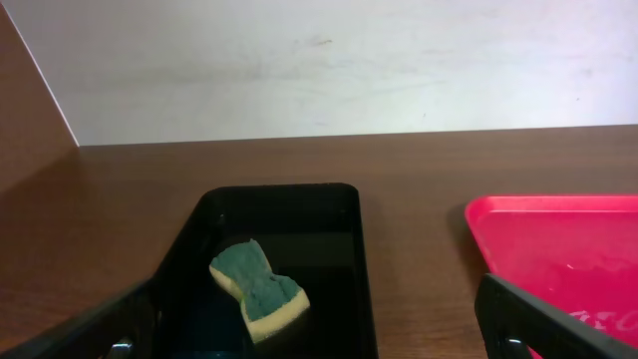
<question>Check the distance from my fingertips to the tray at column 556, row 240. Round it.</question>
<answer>It's 35 cm.</answer>
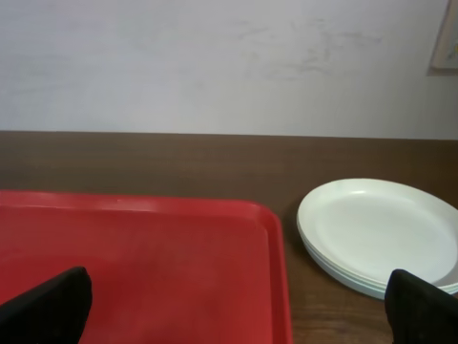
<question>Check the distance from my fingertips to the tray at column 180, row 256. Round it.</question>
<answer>It's 25 cm.</answer>
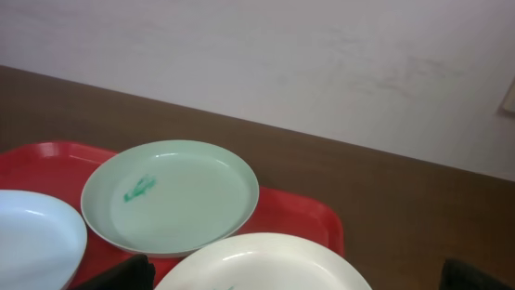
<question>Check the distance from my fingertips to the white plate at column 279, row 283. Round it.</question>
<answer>It's 20 cm.</answer>
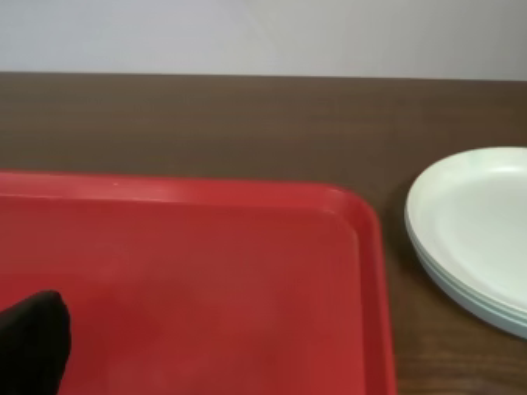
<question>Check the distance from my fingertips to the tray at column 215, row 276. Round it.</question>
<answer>It's 25 cm.</answer>
